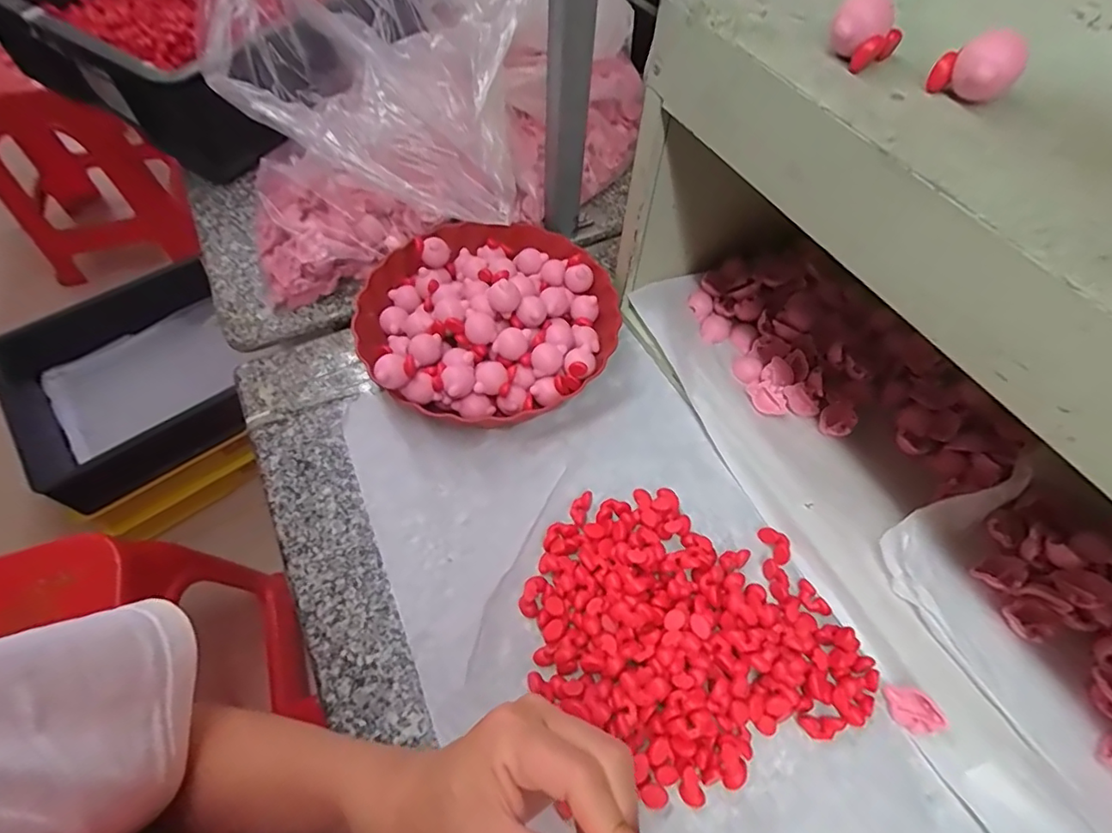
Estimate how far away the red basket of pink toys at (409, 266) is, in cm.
52.5
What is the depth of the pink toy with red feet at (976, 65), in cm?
26.3
